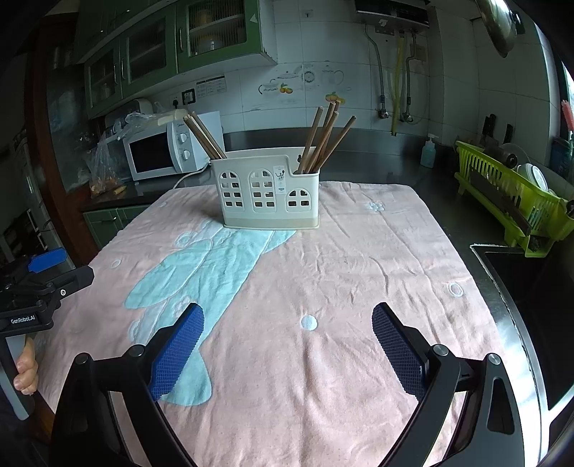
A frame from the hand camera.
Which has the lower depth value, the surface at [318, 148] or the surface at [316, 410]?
surface at [316, 410]
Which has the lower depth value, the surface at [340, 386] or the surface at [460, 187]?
surface at [340, 386]
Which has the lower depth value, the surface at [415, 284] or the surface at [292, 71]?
surface at [415, 284]
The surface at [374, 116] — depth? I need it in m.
0.910
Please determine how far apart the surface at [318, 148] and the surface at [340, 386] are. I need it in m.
0.311
